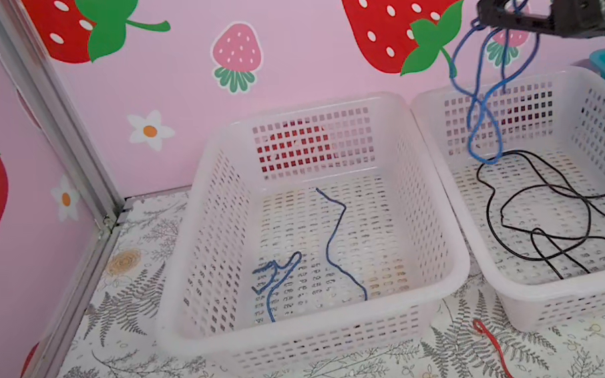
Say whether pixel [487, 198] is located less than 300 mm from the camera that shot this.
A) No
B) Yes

A

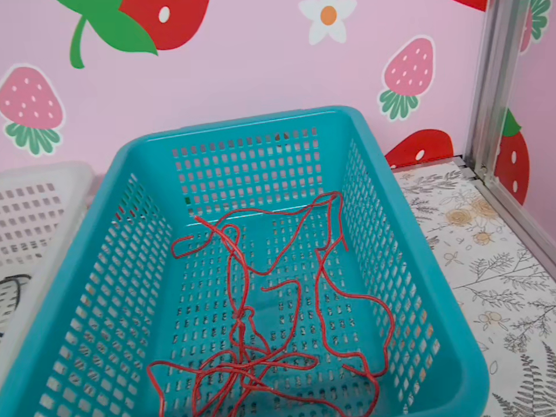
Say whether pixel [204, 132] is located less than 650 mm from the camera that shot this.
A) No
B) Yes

B

